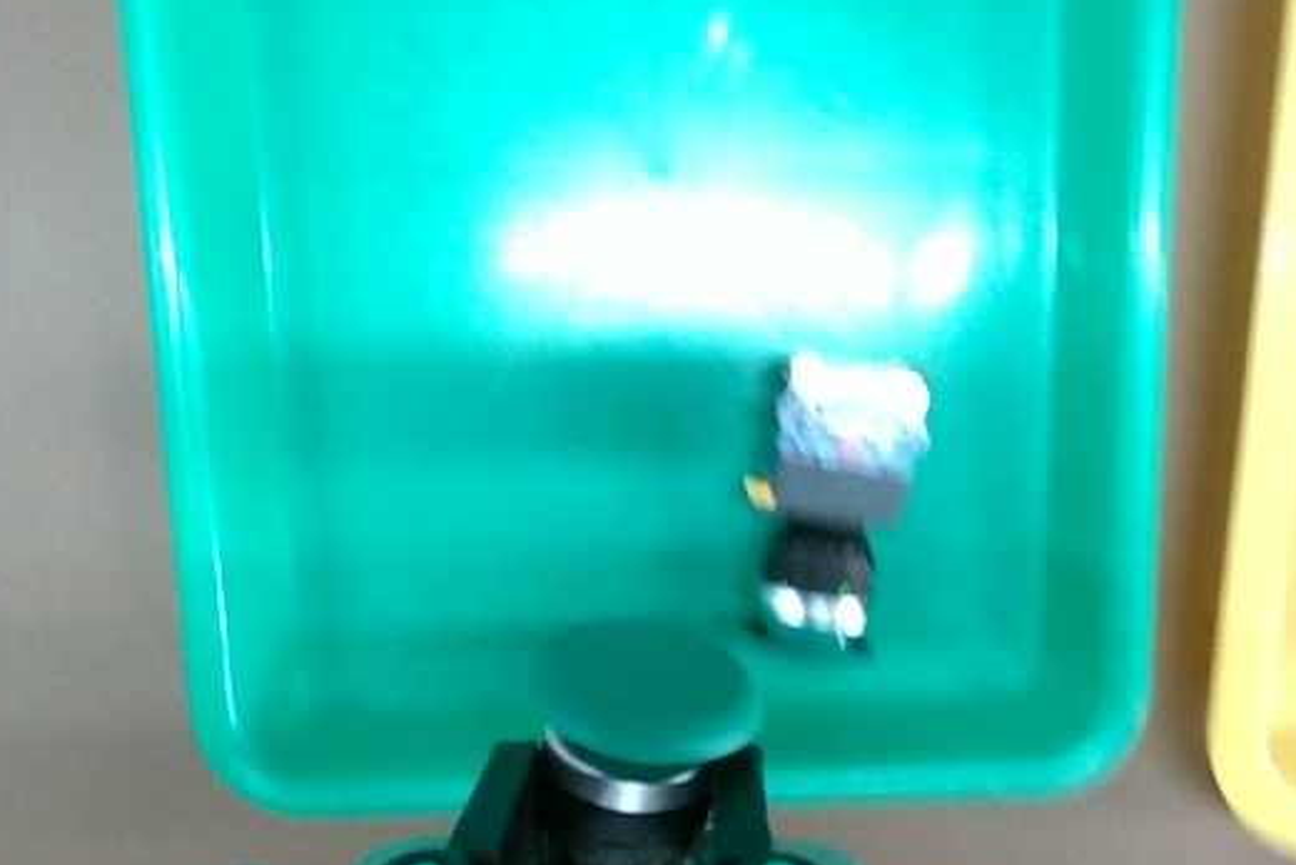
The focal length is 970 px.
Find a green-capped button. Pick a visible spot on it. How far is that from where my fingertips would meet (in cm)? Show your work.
Where the fingertips would meet: pixel (630, 806), depth ≈ 16.4 cm
Green-capped button: pixel (641, 714), depth ≈ 14.6 cm
Forward = object depth - fingertip depth = 14.6 - 16.4 = -1.8 cm
Right of the fingertips ≈ 0.3 cm
Down from the fingertips ≈ -2.0 cm
Straight-line distance = sqrt(forward^2 + right^2 + down^2) = sqrt((-1.8)^2 + 0.3^2 + (-2.0)^2) = 2.7 cm
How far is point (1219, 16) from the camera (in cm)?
24.8
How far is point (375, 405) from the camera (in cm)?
26.5
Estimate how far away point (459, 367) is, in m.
0.26
